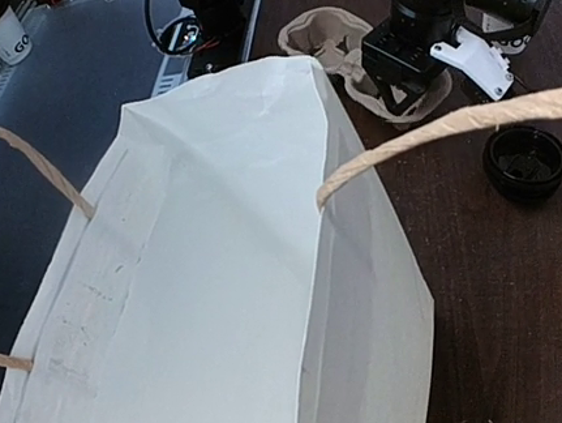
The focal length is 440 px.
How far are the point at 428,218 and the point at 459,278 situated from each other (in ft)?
0.23

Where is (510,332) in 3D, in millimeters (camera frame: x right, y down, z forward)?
(213, 110, 362)

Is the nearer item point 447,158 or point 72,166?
point 447,158

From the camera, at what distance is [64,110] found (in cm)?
59.6

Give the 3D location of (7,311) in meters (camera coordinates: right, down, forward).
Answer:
(-0.339, 0.119, 0.465)

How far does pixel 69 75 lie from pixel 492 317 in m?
0.67

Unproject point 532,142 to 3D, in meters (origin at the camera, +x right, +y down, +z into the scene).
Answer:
(0.266, -0.075, 0.415)

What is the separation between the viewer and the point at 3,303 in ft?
1.55

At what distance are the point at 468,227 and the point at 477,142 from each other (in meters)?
0.10

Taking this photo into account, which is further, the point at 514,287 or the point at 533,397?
the point at 514,287

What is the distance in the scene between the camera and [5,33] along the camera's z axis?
633 mm

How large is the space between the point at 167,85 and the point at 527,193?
0.46 meters

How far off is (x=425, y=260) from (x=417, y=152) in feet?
0.41

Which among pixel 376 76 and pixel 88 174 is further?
pixel 88 174

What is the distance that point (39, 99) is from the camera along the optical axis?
0.62 metres

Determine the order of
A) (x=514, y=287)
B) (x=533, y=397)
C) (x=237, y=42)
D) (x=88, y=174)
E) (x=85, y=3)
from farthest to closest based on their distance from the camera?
(x=85, y=3) > (x=237, y=42) > (x=88, y=174) > (x=514, y=287) > (x=533, y=397)

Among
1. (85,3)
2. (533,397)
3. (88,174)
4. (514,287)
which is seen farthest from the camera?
(85,3)

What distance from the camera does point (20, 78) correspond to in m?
0.67

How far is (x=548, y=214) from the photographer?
0.40 m

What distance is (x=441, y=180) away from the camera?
1.452 ft

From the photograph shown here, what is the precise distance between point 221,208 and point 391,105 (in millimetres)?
258

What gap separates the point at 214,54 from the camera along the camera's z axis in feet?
1.88

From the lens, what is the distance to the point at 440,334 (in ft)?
1.23
